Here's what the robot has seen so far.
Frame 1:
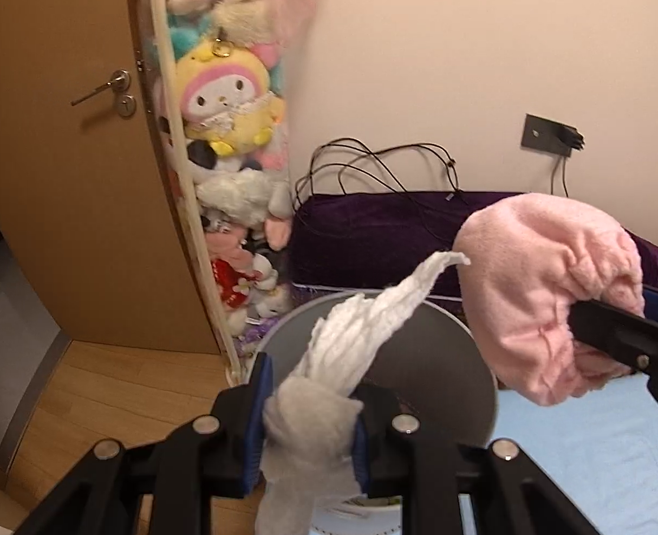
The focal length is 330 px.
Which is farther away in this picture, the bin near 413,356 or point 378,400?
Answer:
bin near 413,356
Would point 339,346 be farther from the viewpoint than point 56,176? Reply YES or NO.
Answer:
NO
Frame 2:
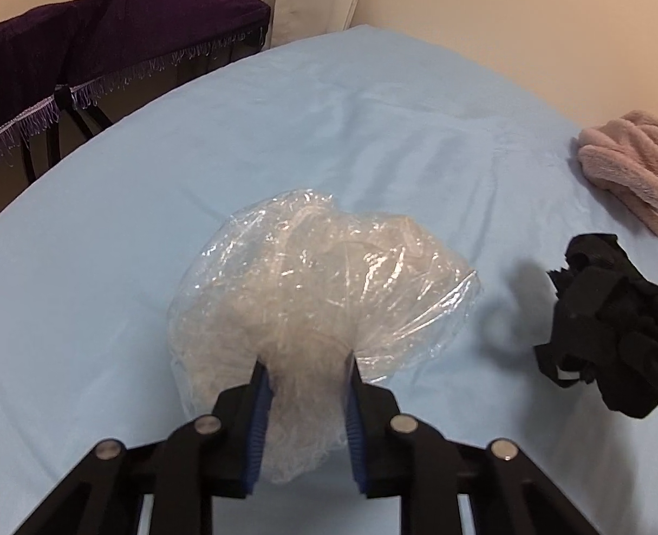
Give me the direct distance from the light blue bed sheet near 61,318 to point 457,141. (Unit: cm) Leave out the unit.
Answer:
40.0
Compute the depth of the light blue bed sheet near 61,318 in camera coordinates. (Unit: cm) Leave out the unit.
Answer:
15.9
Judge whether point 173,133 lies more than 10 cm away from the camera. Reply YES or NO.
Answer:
YES
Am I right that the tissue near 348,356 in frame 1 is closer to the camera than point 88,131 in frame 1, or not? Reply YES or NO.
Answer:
YES
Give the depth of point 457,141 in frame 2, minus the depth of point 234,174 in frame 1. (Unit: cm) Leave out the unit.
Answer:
-23.6
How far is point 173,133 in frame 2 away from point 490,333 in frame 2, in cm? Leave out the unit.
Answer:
31.9
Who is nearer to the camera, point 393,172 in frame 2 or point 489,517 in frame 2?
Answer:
point 489,517 in frame 2
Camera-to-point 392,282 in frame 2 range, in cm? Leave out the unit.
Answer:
12.5
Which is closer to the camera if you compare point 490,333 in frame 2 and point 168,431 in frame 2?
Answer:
point 168,431 in frame 2
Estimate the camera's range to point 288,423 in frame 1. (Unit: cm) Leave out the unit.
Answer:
8.4
